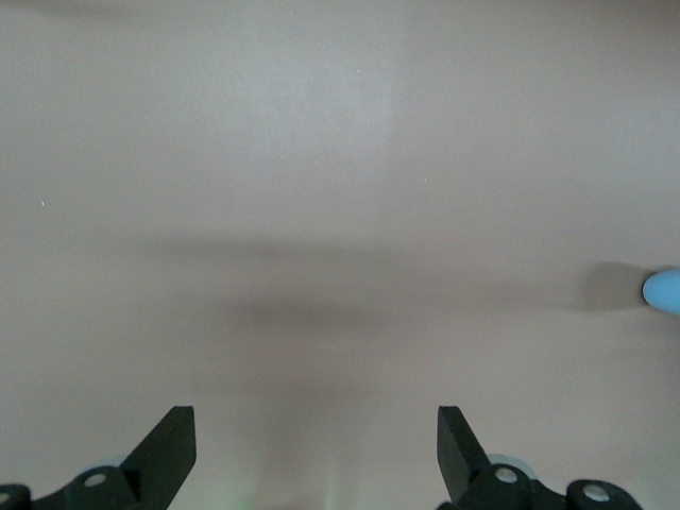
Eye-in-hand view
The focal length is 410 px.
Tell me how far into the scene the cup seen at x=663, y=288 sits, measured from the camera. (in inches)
~23.9 in
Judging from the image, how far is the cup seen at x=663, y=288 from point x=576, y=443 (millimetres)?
~304 mm
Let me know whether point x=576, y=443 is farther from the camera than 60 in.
no
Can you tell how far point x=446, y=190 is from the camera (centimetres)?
~56.8 cm
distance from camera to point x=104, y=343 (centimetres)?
~57.9 cm
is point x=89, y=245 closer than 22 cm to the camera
no
